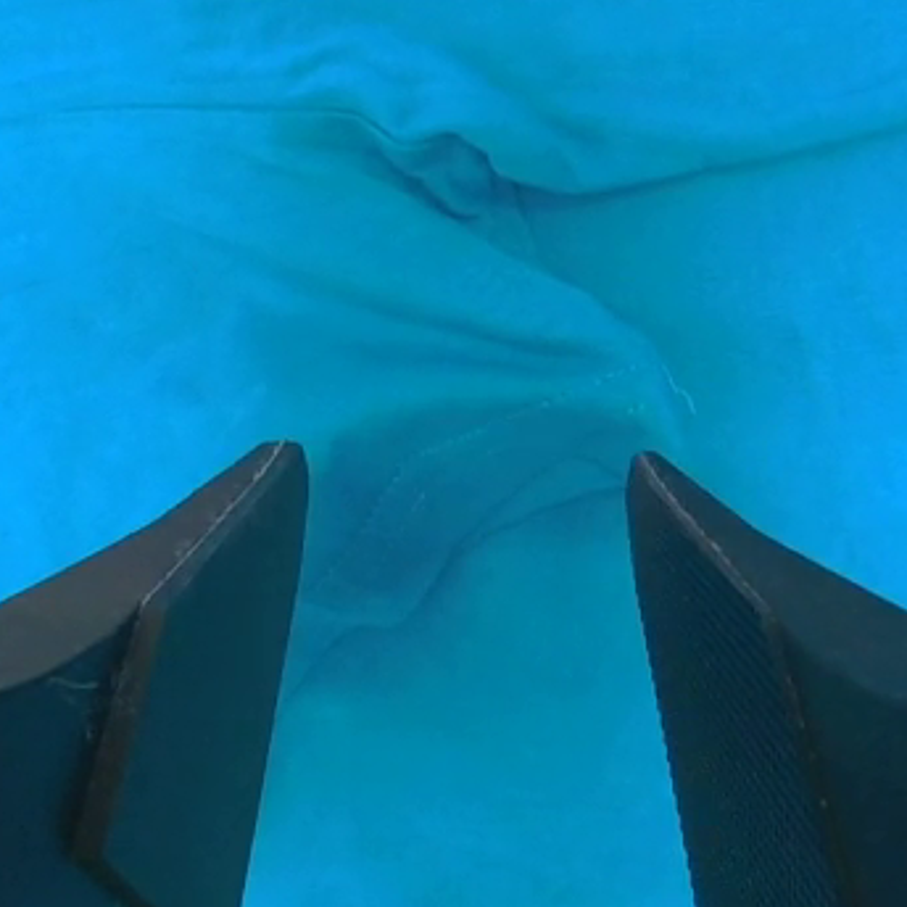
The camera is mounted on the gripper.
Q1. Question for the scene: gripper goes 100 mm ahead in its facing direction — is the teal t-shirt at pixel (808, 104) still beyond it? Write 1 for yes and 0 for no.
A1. 0

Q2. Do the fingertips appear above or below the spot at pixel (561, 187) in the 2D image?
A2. In the 2D image, the fingertips are below the spot at pixel (561, 187).

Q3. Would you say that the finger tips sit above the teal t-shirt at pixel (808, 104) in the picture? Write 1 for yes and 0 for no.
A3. 0.

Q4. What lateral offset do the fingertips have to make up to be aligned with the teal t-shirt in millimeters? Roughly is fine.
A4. Probably 55 mm right.

